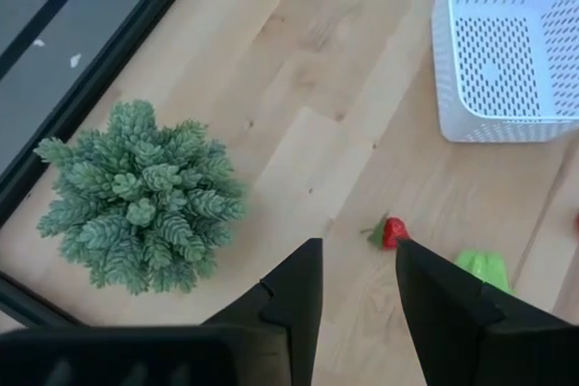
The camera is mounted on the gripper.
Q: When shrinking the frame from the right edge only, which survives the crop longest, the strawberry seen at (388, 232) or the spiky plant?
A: the spiky plant
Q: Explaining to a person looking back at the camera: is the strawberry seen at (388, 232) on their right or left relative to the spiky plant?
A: left
